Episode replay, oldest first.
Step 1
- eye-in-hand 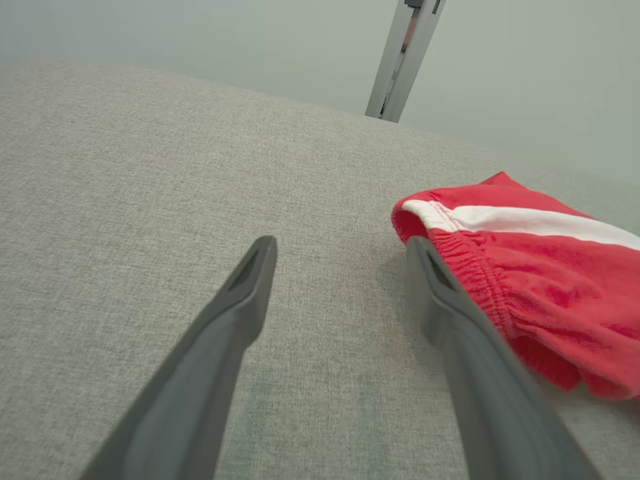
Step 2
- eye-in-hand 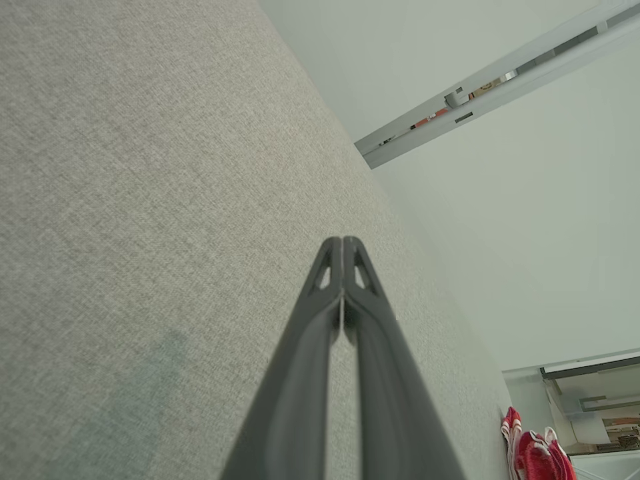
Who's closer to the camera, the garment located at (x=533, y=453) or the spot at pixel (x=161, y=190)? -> The spot at pixel (x=161, y=190)
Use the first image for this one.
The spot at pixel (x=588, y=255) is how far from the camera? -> 6.0 in
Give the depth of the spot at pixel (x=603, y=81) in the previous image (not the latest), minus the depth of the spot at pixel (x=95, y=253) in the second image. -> 19.4 in
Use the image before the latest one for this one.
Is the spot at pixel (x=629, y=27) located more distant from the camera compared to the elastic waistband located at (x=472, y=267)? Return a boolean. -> True
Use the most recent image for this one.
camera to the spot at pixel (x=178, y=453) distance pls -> 5.3 in
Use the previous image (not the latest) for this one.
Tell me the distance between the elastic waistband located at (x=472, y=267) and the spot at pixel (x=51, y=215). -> 8.7 in
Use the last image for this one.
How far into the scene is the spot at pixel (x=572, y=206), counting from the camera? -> 27.9 in
